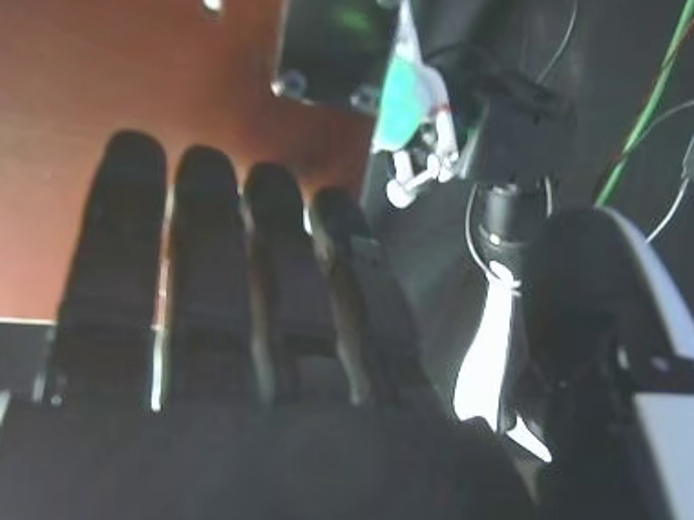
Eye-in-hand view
camera to the spot at pixel (532,174) distance pls
A rough figure will do. Answer in a sentence. The depth is 384 mm.
Estimate the true distance between the spot at pixel (607,88) and the spot at pixel (532,174). A rough figure will do. Tell me briefly. ~546 mm
Say the depth of the spot at pixel (413,247). A rough figure will do. Tell me briefly. Estimated at 959 mm.
Compare the depth of the spot at pixel (607,88) and the spot at pixel (468,276); which is closer to the camera? Answer in a sentence. The spot at pixel (607,88) is in front.
Give the 3D distance separating the spot at pixel (439,141) and the spot at pixel (413,247). A rough figure will do. Answer in a sentence. I get 615 mm.
Give the depth of the spot at pixel (439,141) relative to the camera. A rough figure will do. Tell me briefly. Around 349 mm.
